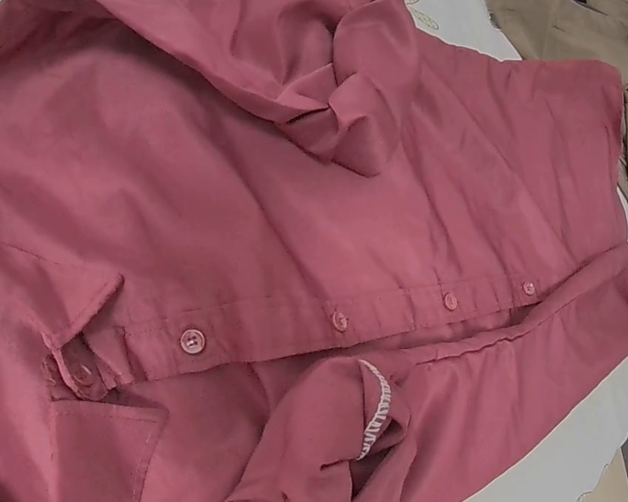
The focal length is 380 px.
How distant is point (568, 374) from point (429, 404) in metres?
0.147

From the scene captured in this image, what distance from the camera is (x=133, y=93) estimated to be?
202 mm

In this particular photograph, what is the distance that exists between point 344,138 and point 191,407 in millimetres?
160

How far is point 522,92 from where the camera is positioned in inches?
14.29

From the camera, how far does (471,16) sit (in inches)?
15.59

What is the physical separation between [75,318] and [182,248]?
0.060 meters

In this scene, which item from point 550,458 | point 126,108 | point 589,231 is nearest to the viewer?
point 126,108

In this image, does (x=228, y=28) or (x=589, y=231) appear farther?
(x=589, y=231)

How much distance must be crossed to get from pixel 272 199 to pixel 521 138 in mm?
263

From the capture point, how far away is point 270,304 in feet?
0.648

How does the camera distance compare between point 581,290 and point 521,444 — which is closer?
point 521,444

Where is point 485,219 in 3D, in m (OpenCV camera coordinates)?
(0.135, -0.029, 0.288)

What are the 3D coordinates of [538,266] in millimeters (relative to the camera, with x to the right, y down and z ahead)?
(190, 7, 294)

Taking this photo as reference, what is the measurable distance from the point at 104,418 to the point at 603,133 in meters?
0.550

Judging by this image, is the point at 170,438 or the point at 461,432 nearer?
the point at 170,438

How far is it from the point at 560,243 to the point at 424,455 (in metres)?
0.242

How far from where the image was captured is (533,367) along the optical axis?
0.792 ft

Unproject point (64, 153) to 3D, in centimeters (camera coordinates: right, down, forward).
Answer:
(-12.6, -5.3, 18.1)

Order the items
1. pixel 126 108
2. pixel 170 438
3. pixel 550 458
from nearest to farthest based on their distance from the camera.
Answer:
pixel 170 438 < pixel 126 108 < pixel 550 458

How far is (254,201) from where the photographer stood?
21.1 centimetres

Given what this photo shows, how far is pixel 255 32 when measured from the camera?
249mm

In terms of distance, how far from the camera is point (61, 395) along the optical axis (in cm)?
14.1

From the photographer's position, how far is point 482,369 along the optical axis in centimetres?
22.6
